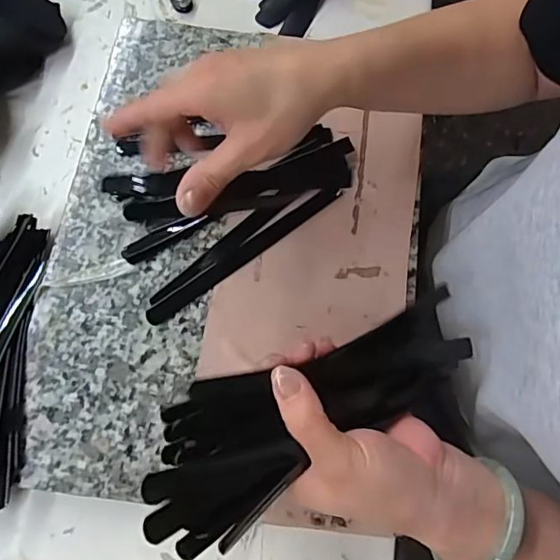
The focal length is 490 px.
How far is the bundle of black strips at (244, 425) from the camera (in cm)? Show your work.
Edge pixels: (144, 522), (448, 292)
Actual span ≈ 21.9 cm
Span in the image = sqrt((448 - 144)^2 + (522 - 292)^2) = 381 px
Depth = focal length * actual span / span in the image = 490 * 21.9 / 381 = 28.2 cm
